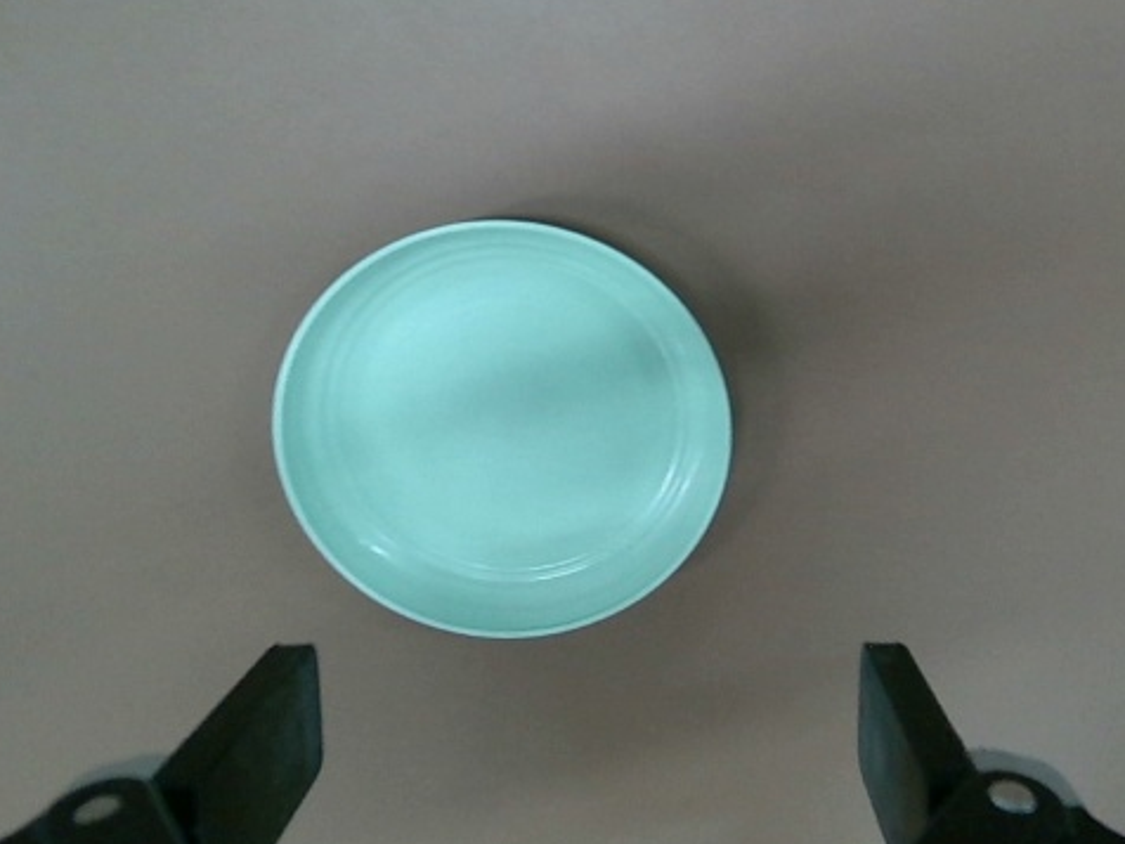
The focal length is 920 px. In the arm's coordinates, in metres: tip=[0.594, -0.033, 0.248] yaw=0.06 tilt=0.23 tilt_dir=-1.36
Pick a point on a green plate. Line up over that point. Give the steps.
Green plate: at (504, 414)
Spot straight below the gripper: (605, 284)
Error right in the image: about -0.048 m
Error up in the image: about -0.062 m
Image right, in the arm's axes = (cos(yaw), sin(yaw)) = (cos(0.06), sin(0.06)) = (0.998, 0.060)
Image up, in the arm's axes = (-sin(yaw), cos(yaw)) = (-0.060, 0.998)
Move = error right * image right + error up * image up = -0.048 * (0.998, 0.060) + (-0.062) * (-0.060, 0.998) = (-0.044, -0.065) m
New position = tip + move = (0.594, -0.033) + (-0.044, -0.065) = (0.550, -0.098) m
Distance to move = sqrt((-0.044)^2 + (-0.065)^2) = 0.078 m
Already lined up (within 0.02 m)? 0.078 >= 0.02, so no
